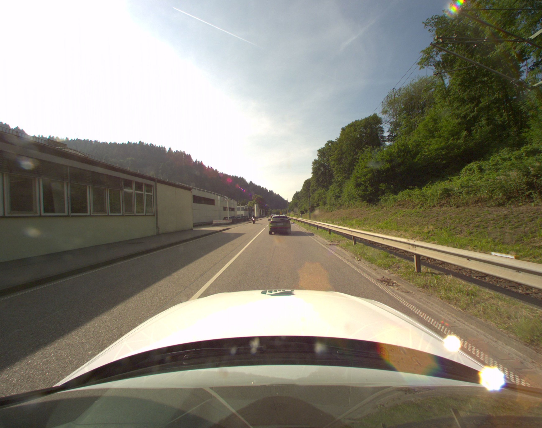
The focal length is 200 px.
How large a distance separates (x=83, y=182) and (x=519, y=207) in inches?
914

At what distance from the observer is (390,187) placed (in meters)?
28.0

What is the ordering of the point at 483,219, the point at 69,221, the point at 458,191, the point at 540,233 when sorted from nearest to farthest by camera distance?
the point at 69,221 → the point at 540,233 → the point at 483,219 → the point at 458,191

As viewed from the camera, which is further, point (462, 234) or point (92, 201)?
point (462, 234)

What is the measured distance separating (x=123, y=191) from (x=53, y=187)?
9.20ft

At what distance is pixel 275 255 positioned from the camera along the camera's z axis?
25.2 ft

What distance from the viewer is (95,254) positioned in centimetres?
777

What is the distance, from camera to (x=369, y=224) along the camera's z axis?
24086 millimetres

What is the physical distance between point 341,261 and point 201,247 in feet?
21.8

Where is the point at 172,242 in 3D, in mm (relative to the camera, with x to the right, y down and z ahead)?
(-5528, 1590, 10994)

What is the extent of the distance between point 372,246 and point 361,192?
24528 mm

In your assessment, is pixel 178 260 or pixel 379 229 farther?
pixel 379 229

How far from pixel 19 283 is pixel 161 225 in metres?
11.6

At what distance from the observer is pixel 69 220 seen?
8.80 metres

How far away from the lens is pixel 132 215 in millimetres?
12470

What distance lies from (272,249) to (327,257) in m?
2.66

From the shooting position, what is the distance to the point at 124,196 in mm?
11929

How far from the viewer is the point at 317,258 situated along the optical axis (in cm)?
700

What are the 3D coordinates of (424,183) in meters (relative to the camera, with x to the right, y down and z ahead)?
(19.76, -3.86, 26.79)

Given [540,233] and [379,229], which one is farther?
[379,229]

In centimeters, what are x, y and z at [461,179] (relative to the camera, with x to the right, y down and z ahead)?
(1762, -312, 1910)

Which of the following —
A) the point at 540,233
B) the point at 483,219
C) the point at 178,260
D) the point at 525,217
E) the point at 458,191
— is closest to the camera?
the point at 178,260

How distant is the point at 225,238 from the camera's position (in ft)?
45.5
